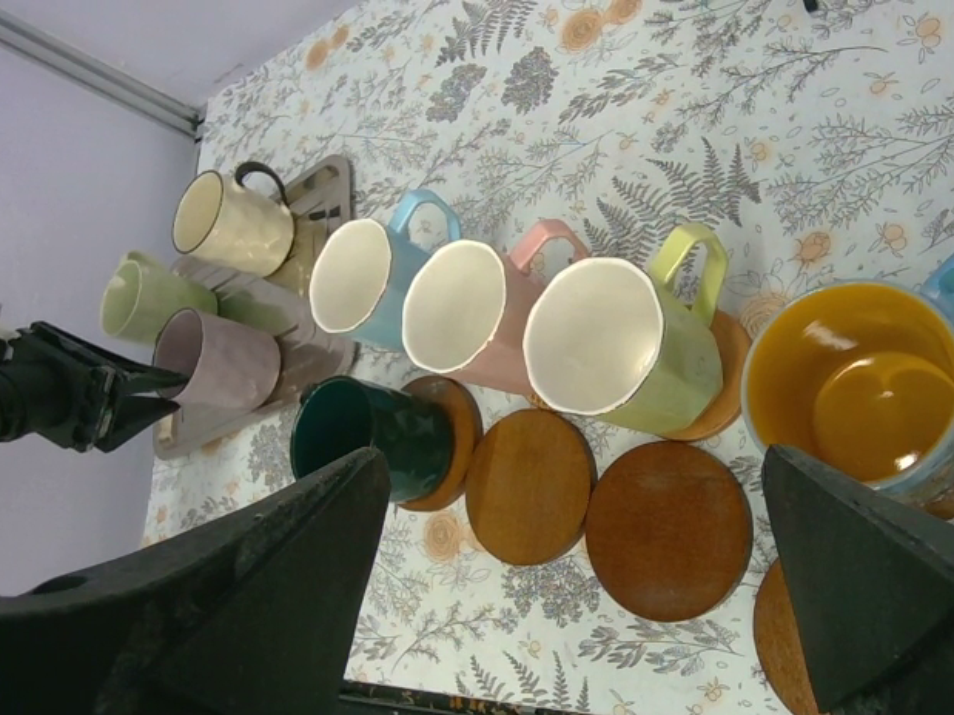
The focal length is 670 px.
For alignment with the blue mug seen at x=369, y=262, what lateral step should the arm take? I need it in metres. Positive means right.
-0.144
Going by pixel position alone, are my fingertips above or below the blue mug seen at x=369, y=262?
below
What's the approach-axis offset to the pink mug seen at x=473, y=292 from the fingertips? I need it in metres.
0.224
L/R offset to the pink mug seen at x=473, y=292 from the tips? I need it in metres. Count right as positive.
-0.064
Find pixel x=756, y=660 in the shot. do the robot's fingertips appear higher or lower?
higher
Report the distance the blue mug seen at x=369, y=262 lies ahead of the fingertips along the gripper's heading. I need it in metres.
0.275
